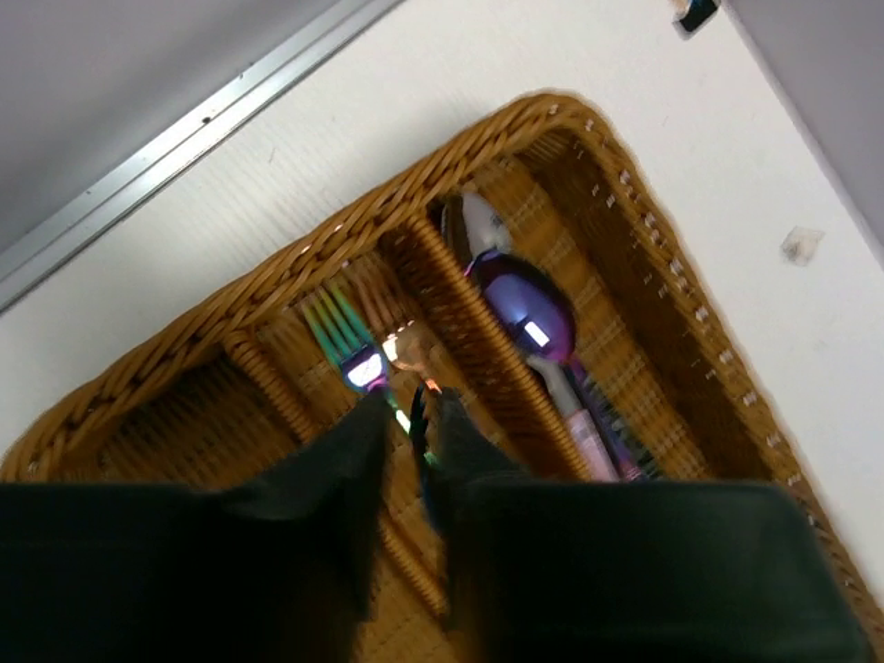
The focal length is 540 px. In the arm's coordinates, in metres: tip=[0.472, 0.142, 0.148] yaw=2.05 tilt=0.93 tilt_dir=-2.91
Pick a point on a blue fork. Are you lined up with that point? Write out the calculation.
Blue fork: at (341, 334)
Going straight down, the gripper lands at: (345, 371)
Error right in the picture ≈ -0.002 m
Error up in the picture ≈ 0.018 m
Picture right, in the arm's axes = (cos(yaw), sin(yaw)) = (cos(2.05), sin(2.05)) = (-0.461, 0.887)
Picture up, in the arm's axes = (-sin(yaw), cos(yaw)) = (-0.887, -0.461)
Move = error right × picture right + error up × picture up = -0.002 × (-0.461, 0.887) + 0.018 × (-0.887, -0.461) = (-0.015, -0.010) m
New position = tip + move = (0.472, 0.142) + (-0.015, -0.010) = (0.457, 0.132) m
Length of the move = √((-0.015)² + (-0.010)²) = 0.018 m
Lined up (within 0.02 m)? 0.018 < 0.02, so yes
